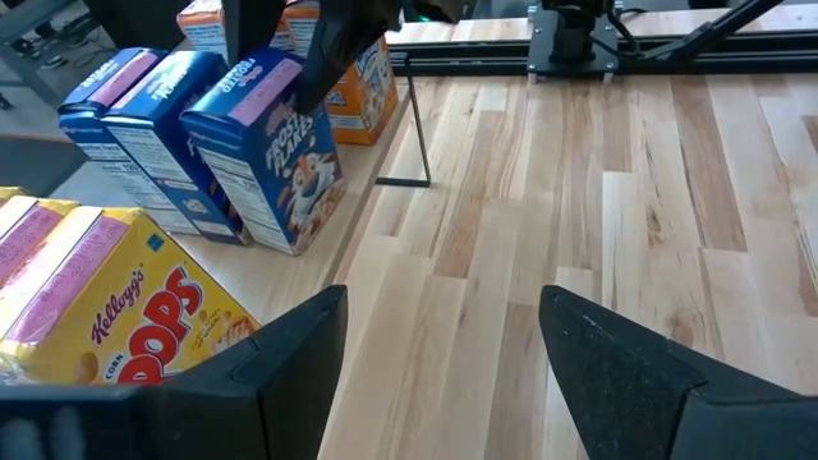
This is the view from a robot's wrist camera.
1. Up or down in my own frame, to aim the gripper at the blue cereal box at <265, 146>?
Up.
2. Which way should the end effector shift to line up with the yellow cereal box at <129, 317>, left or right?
Left.
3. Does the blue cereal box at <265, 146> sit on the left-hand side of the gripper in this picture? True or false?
True.
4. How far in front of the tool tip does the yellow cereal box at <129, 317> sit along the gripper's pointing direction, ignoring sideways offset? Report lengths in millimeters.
56 millimeters.
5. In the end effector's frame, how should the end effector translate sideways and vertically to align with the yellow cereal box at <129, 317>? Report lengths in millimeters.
Left: 131 millimeters; down: 38 millimeters.
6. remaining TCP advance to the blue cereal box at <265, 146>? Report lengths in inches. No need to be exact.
6 inches.
